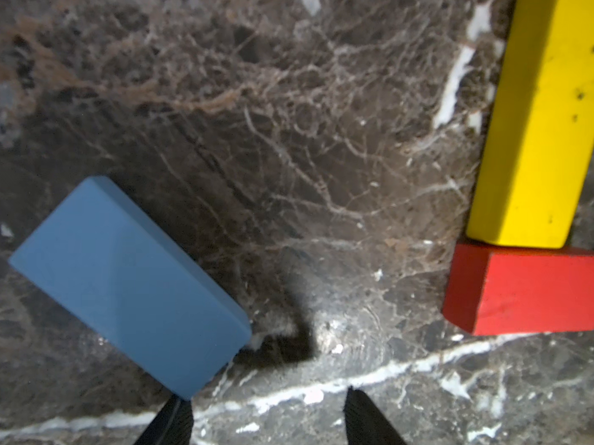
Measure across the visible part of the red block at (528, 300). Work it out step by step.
Physical size ≈ 3.0 cm
Endpoints: (527, 332), (531, 248)
Apparent size = √((531 - 527)² + (332 - 248)²) = 84 px
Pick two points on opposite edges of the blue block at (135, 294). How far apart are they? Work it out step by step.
Physical size ≈ 5.9 cm
Endpoints: (51, 213), (216, 372)
Apparent size = √((216 - 51)² + (372 - 213)²) = 229 px
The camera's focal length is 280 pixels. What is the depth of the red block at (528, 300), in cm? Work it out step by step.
Distance = focal length · physical size / apparent size = 280 · 3.0 / 84 = 10.0 cm
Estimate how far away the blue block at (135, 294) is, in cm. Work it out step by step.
Distance = focal length · physical size / apparent size = 280 · 5.9 / 229 = 7.2 cm
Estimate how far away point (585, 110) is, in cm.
9.2
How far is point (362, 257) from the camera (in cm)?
10.4
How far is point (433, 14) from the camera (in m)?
0.091
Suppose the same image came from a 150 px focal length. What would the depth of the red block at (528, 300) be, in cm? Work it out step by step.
Distance = focal length · physical size / apparent size = 150 · 3.0 / 84 = 5.4 cm
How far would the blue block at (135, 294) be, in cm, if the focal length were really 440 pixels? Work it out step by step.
Distance = focal length · physical size / apparent size = 440 · 5.9 / 229 = 11.3 cm
